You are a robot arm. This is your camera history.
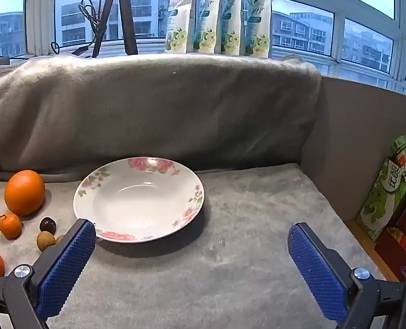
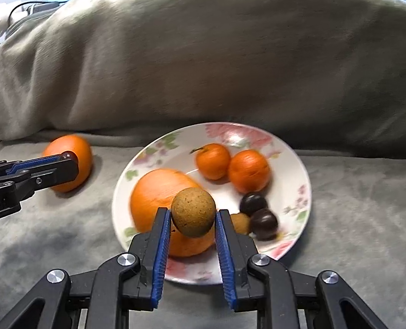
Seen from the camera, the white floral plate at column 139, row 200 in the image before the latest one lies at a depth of 326 millimetres.
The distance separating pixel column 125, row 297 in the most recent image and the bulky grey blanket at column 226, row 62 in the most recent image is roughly 205 millimetres.
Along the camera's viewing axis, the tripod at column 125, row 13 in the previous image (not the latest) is 335 millimetres out.
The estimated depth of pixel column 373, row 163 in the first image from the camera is 527 millimetres.
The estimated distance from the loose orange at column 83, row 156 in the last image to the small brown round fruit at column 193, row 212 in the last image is 194 millimetres.
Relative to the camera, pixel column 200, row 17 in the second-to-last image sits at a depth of 447 millimetres.
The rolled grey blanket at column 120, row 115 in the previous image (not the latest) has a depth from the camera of 325 millimetres.
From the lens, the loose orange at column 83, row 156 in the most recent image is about 249 millimetres away.
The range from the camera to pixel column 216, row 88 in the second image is 229 millimetres.
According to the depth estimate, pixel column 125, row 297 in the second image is 62 millimetres from the camera.
